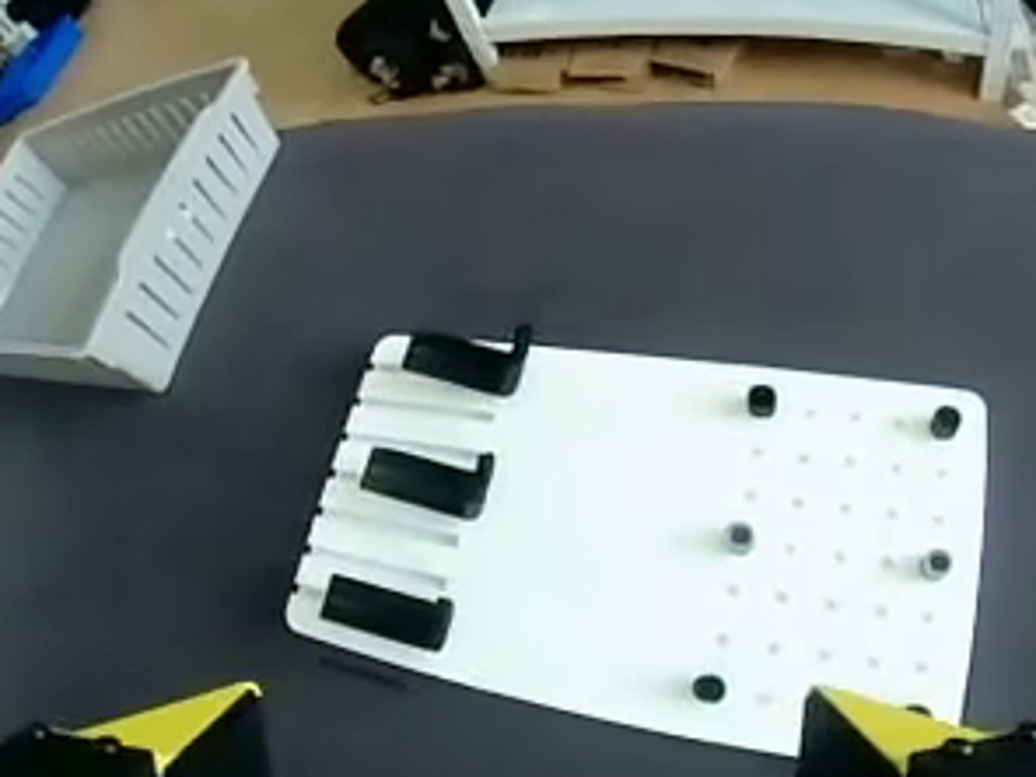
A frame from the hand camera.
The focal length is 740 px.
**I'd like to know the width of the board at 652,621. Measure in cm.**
15.8 centimetres, roughly.

